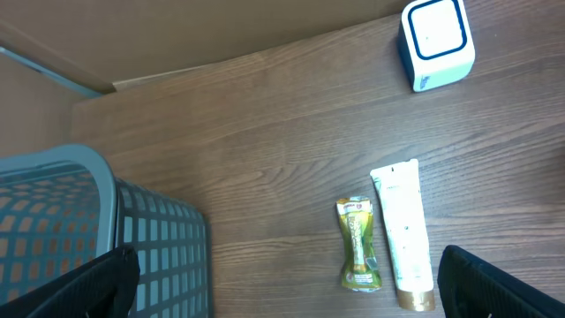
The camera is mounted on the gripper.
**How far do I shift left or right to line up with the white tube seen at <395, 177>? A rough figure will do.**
17 cm to the right.

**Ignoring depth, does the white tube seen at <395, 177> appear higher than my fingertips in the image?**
Yes.

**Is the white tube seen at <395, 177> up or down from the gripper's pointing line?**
Down.

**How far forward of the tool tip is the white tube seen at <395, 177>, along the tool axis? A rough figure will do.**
Roughly 32 cm.

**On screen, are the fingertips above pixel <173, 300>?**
Yes.

